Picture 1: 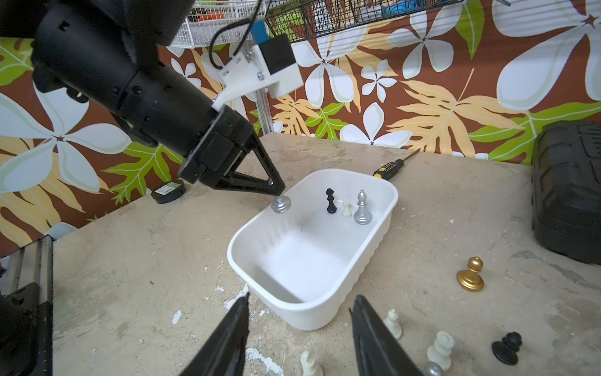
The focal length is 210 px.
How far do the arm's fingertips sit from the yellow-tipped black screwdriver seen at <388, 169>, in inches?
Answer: Around 15.8 inches, I'd say.
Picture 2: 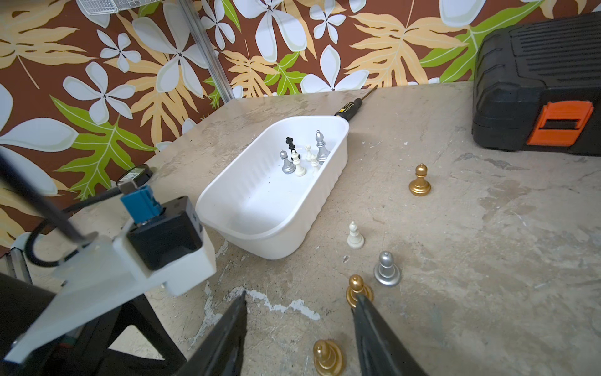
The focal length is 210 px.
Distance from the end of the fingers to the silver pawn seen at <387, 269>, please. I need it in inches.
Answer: 5.6 inches, roughly.
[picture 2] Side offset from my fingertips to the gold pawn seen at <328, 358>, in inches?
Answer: Approximately 0.9 inches right.
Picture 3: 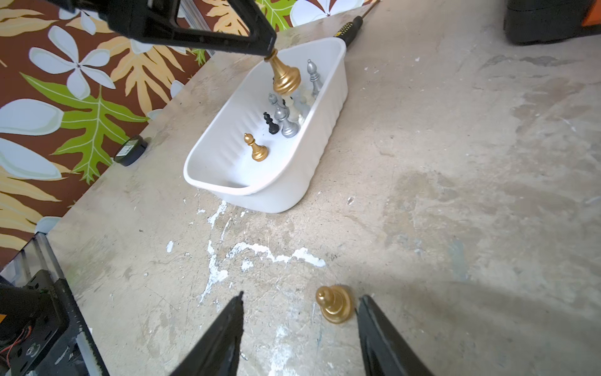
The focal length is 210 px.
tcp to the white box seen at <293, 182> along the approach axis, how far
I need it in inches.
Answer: I'd say 5.2 inches.
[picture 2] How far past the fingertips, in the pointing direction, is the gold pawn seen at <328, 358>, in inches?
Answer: 1.2 inches forward.
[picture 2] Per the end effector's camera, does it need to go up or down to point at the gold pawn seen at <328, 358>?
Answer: Go down to aim at the gold pawn seen at <328, 358>.
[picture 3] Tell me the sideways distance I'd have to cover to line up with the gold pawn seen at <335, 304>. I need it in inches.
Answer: For the gold pawn seen at <335, 304>: 1.0 inches right.
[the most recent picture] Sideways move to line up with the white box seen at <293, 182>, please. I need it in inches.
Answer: Something like 0.3 inches left.
